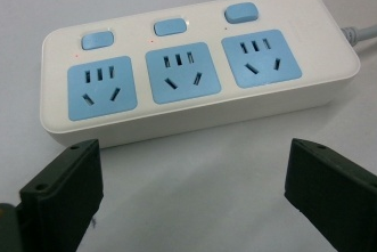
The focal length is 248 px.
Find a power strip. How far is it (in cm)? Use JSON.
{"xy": [190, 67], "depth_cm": 13.1}
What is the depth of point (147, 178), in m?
0.138
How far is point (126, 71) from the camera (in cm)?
13.1
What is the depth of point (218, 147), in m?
0.144
